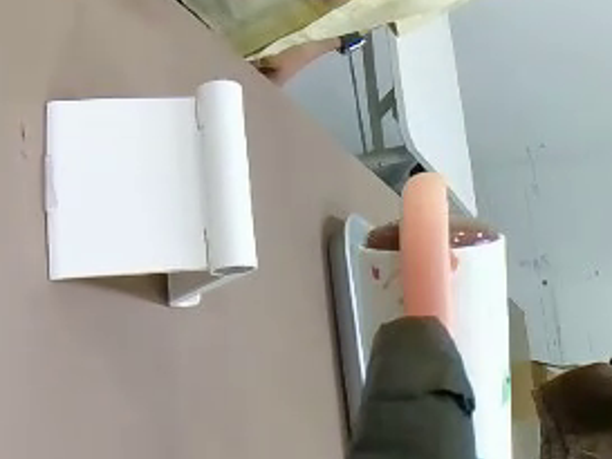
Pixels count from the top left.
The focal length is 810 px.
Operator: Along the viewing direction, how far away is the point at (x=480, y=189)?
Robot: 169.2 inches
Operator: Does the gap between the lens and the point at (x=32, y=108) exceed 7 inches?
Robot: yes
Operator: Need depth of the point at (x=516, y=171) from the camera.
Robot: 166.7 inches
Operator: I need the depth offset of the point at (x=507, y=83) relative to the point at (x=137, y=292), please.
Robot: 127.5 inches
